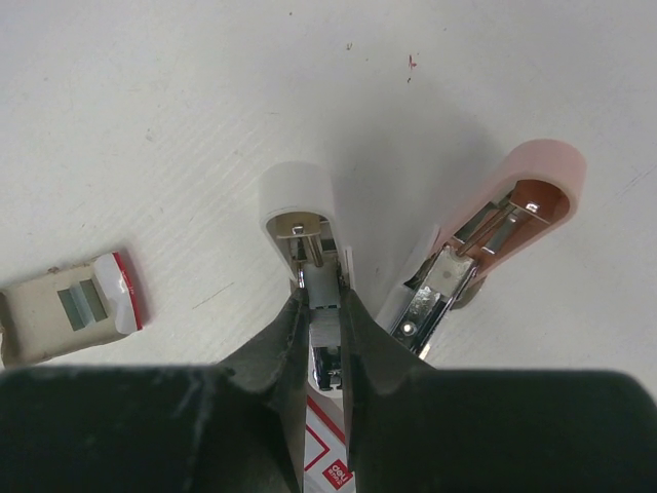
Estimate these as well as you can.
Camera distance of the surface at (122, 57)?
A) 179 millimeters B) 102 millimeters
A
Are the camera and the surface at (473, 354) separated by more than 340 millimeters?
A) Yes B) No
B
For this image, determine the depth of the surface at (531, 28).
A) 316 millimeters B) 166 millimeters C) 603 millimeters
B
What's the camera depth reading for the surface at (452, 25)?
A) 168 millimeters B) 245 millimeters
A
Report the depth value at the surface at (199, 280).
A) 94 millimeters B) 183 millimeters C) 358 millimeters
B
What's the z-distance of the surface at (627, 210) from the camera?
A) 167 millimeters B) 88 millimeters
A
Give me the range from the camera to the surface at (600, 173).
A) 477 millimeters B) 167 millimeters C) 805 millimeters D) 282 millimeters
B
